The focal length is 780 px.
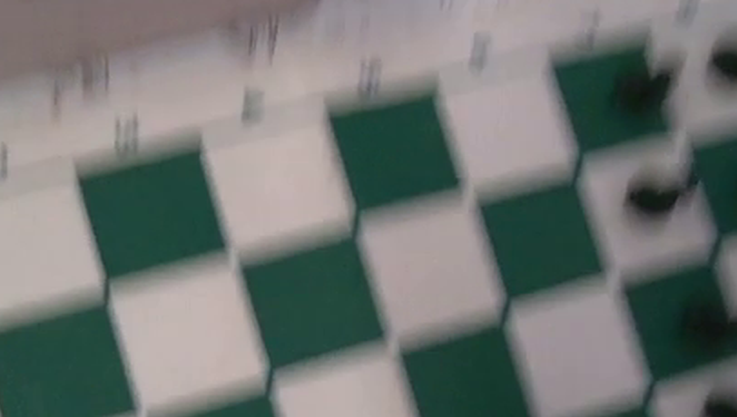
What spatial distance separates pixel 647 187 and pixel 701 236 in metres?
0.025

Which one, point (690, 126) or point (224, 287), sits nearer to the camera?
point (224, 287)

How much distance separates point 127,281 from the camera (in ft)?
0.715

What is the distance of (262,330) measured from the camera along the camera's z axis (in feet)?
0.727

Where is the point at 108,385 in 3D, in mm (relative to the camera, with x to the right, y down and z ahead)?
(-73, 49, 211)

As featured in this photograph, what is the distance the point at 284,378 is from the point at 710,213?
14.7cm

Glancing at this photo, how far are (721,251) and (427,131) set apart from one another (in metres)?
0.103

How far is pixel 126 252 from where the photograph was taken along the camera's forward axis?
8.64 inches

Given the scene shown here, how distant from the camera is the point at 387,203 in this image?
0.236m

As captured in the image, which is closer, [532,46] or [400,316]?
[400,316]

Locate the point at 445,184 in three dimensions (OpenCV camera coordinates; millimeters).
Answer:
(23, -7, 241)

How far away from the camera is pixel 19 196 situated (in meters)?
0.217

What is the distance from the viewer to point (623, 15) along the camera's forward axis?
265mm

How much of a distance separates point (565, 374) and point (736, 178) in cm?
8.8

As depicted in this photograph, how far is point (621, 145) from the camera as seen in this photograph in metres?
0.255

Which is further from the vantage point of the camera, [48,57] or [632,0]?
[632,0]

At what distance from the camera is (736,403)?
0.791 feet

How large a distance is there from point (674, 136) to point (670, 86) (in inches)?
0.64

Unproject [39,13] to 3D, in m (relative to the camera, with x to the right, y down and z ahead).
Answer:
(-0.081, -0.048, 0.195)

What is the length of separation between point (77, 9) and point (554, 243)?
15.1 centimetres

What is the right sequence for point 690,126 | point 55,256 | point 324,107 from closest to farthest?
point 55,256 < point 324,107 < point 690,126

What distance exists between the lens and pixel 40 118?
223 millimetres

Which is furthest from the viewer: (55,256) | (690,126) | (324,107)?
(690,126)
